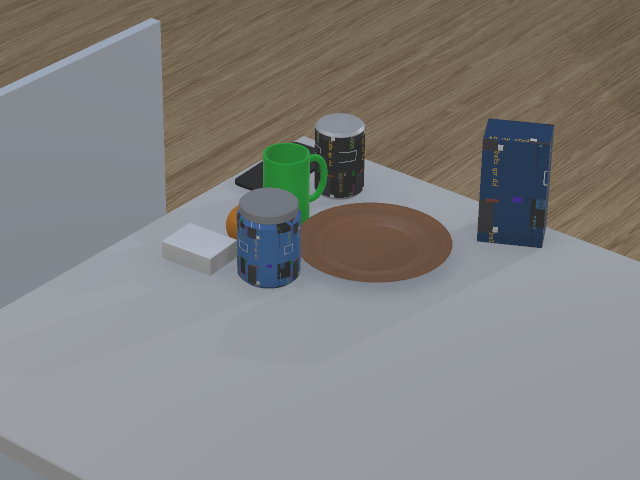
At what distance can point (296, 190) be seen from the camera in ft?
9.330

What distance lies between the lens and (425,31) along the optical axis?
16.653ft

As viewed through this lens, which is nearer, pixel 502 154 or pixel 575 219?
pixel 502 154

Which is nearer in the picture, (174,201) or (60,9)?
(174,201)

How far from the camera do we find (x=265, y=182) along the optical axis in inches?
112.35

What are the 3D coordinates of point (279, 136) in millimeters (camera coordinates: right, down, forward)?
(-93, -237, 4567)

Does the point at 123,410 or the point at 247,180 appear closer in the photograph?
the point at 123,410

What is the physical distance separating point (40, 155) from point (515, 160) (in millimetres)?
790

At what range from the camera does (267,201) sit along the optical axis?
2.719 m

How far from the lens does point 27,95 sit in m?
3.061

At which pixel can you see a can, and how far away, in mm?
(340,154), 2921 mm

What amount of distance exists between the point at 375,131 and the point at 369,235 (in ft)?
5.729

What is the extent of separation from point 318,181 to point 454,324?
0.397 m

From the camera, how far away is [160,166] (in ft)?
11.105

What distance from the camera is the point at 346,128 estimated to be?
292.3 centimetres

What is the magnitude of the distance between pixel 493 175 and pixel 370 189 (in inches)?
9.94

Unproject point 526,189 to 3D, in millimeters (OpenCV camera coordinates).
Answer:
(290, -71, 2805)

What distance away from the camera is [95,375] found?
2.558m
